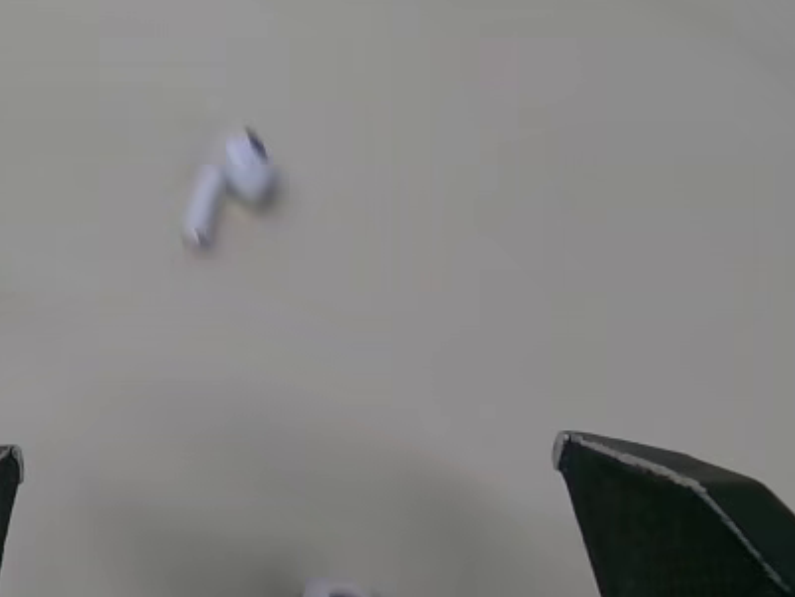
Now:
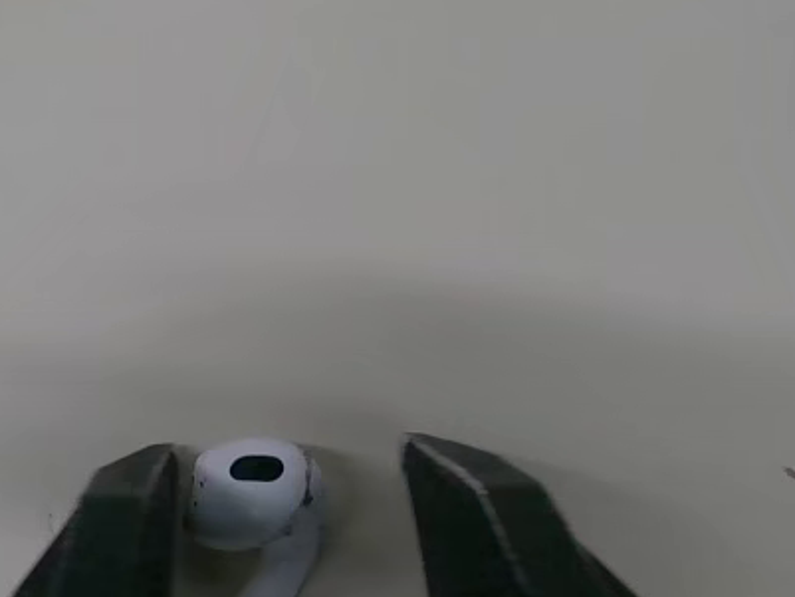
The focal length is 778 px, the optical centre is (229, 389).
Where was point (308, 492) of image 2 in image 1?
out of view
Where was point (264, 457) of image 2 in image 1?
out of view
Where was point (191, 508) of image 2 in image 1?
out of view
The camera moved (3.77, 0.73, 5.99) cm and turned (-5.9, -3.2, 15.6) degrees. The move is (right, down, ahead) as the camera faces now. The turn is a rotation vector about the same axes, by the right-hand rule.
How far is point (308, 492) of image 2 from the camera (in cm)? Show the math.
In image 1: out of view, so can't triangulate
Depth ≈ 9.7 cm
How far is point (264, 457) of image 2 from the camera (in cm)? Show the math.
In image 1: out of view, so can't triangulate
Depth ≈ 9.5 cm
